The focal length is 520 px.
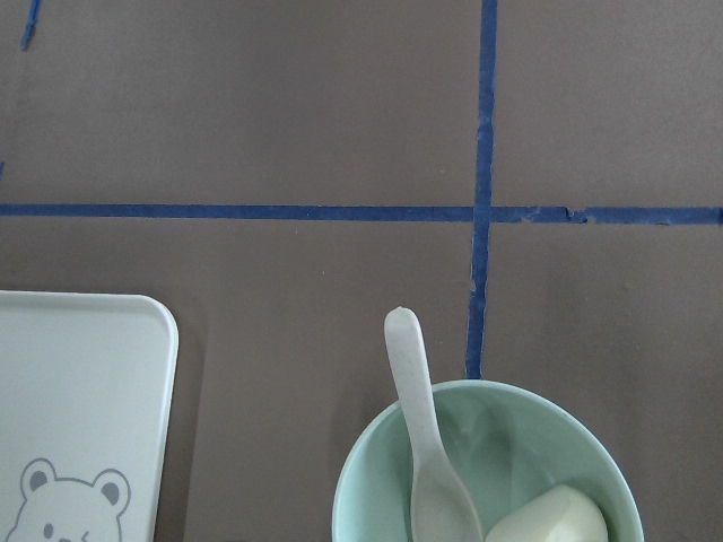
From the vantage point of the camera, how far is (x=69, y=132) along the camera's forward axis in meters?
0.427

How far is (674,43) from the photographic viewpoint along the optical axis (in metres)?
0.308

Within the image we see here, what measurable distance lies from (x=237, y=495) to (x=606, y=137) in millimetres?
313

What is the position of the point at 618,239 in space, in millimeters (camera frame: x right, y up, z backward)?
(144, 17, -295)

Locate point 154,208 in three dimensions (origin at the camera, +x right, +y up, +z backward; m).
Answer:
(-0.155, 0.045, -0.389)

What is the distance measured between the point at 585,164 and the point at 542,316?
0.094 m

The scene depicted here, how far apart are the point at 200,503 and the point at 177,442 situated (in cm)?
4.2

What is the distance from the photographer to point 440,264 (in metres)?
0.320

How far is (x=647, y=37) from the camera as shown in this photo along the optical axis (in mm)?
313

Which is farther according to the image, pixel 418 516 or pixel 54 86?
pixel 54 86

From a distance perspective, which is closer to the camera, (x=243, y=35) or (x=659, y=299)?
(x=659, y=299)

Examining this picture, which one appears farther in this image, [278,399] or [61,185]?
[61,185]

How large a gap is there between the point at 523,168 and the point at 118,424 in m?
0.317

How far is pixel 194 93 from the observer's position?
39.9cm

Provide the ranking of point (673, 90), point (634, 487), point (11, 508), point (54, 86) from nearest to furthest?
point (634, 487) < point (673, 90) < point (11, 508) < point (54, 86)

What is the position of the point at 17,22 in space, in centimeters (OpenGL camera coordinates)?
(-31.5, 22.6, -47.2)

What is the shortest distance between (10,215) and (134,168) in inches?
4.81

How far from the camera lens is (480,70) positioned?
0.338 meters

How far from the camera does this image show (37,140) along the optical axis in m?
0.436

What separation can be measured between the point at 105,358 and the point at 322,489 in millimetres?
183

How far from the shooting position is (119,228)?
39.4 cm

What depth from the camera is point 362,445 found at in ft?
0.843

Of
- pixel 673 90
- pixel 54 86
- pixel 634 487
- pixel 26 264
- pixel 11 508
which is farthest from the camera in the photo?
pixel 54 86
